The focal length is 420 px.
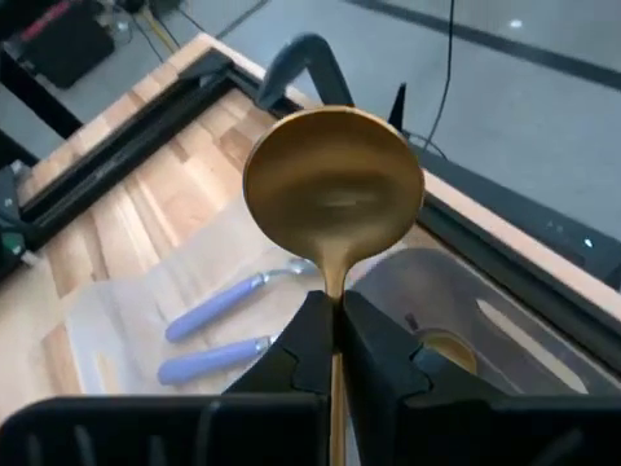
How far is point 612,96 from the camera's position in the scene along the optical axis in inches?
50.43

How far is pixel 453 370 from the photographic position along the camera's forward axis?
0.067 m

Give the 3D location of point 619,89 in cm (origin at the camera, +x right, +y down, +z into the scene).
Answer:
(93.1, -43.2, 128.3)

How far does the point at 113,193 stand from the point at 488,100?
1337 mm

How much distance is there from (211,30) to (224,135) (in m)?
2.419

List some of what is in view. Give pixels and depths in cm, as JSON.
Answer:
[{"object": "gold spoon", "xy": [334, 194], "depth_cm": 10.9}]

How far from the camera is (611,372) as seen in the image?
0.713ft

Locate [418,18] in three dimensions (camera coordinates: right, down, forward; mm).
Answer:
(472, -937, 1846)

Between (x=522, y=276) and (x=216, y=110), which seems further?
(x=216, y=110)

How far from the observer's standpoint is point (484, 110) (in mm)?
1429

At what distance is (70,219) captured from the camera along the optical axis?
48.6cm

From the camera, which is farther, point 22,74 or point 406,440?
point 22,74

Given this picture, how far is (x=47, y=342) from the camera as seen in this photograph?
1.300 ft

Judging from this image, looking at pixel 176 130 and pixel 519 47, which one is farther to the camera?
pixel 519 47

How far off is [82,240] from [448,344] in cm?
40.4

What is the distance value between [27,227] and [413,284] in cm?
45.8

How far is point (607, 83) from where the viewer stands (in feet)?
4.296

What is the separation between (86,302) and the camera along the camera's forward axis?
40.6 centimetres
